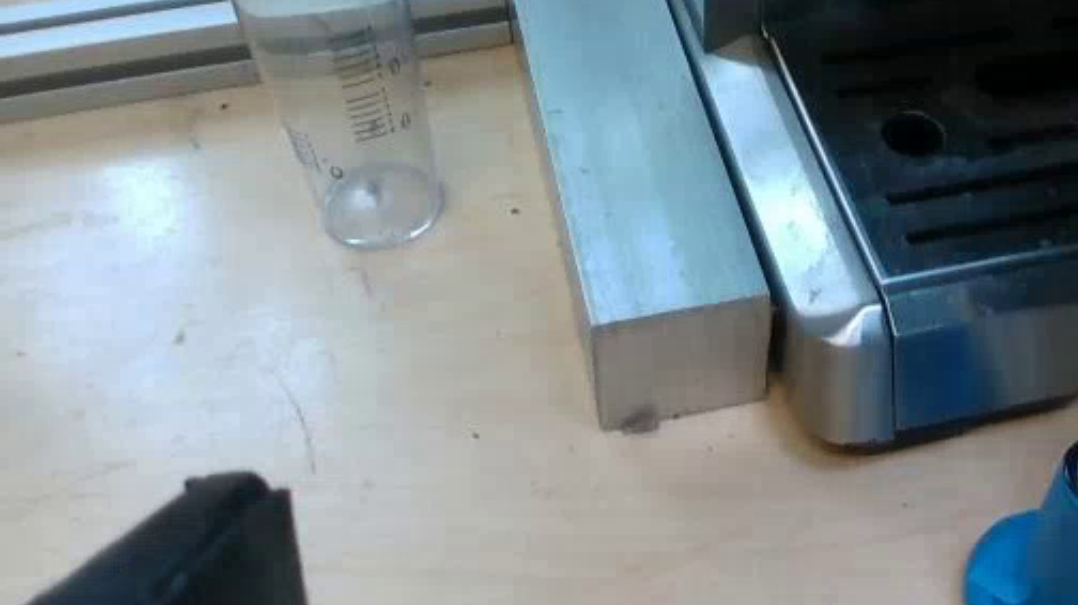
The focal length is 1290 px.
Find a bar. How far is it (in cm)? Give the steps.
Pixel: (621, 150)
Opposite edges: (531, 79), (681, 46)
Size in the image = √((681 - 531)² + (79 - 46)²) = 154 px
Actual size ≈ 5.0 cm
Depth = focal length × actual size / size in the image = 1290 × 5.0 / 154 = 41.9 cm
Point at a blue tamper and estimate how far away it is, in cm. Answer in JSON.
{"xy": [1049, 578], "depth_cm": 31.8}
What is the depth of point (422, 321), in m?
0.413
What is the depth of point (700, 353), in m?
0.366
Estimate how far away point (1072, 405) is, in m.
0.390
